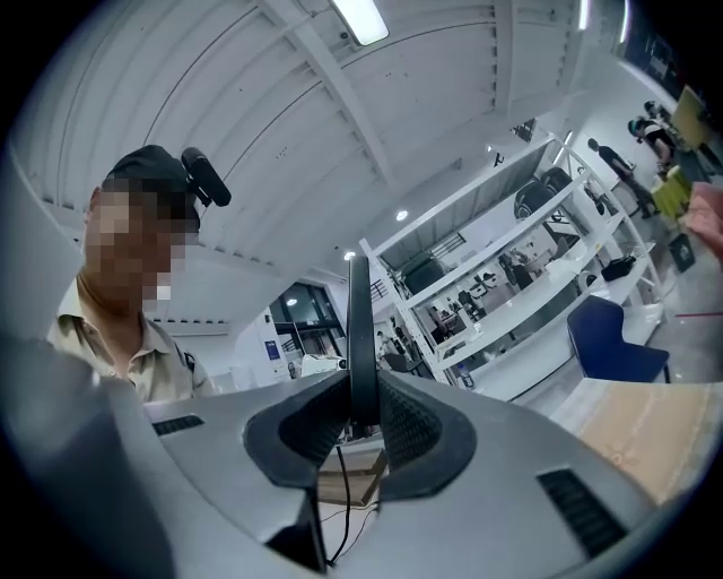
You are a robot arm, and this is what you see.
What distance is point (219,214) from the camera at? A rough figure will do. Depth: 4 feet.
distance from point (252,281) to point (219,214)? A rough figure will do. roughly 4 feet
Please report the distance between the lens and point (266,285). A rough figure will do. Looks like 8 feet.
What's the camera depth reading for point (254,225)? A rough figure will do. Point (254,225) sits about 5 feet away.
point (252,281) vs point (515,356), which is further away The farther one is point (252,281).
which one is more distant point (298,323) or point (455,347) I'd go with point (298,323).
